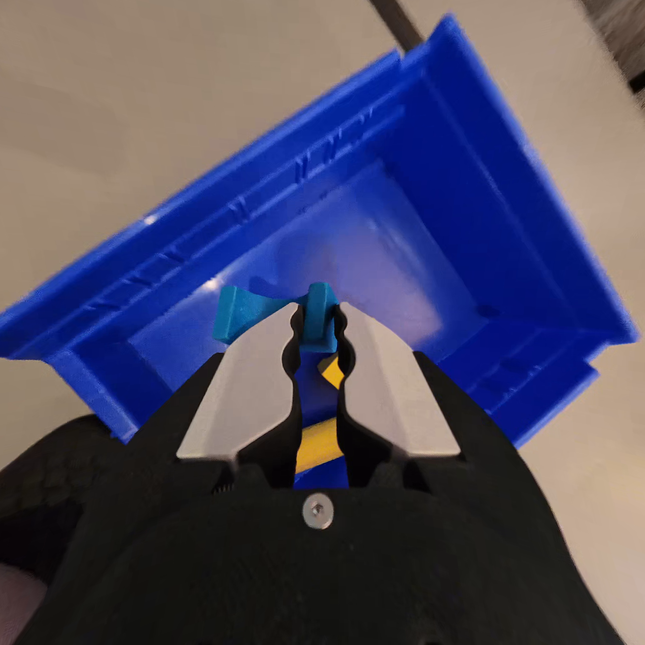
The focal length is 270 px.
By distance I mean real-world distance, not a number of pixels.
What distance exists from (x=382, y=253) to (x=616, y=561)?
18.12 inches

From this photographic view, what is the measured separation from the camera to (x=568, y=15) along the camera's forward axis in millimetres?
260

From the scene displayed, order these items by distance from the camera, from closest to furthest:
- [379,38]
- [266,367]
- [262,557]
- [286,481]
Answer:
1. [262,557]
2. [266,367]
3. [286,481]
4. [379,38]

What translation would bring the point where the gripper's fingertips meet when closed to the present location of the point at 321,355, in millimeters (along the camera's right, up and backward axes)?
(1, -36, -92)

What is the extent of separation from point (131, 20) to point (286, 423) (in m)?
0.32

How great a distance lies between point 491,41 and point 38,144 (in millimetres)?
392

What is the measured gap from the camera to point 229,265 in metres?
0.22

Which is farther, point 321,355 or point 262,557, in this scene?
point 321,355

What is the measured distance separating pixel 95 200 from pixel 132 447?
230mm

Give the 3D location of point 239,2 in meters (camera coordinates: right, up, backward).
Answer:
(-0.066, 0.257, -0.217)

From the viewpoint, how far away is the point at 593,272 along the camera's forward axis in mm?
159

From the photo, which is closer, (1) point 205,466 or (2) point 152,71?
(1) point 205,466

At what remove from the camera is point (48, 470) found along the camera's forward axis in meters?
0.19

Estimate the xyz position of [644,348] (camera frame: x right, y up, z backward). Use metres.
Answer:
(0.346, -0.028, -0.290)

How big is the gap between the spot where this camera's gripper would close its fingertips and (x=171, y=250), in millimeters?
88

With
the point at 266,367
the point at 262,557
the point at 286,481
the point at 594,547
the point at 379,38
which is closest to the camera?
the point at 262,557

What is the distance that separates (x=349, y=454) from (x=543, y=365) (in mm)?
179

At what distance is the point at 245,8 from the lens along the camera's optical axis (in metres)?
0.22

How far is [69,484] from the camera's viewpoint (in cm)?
19.7

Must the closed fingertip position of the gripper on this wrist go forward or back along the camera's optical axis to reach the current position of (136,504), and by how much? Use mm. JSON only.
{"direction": "back", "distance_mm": 90}

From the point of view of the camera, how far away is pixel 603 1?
106.7cm

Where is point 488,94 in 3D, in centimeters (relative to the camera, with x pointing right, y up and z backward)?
(8.8, 12.1, -14.4)

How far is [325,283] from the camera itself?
5.20 inches

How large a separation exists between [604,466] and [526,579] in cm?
38.6

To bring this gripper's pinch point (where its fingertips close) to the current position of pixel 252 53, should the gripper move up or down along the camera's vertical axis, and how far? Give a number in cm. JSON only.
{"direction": "up", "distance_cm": 21.3}

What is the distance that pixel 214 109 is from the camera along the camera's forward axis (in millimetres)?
219

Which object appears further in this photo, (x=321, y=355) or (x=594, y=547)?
(x=594, y=547)
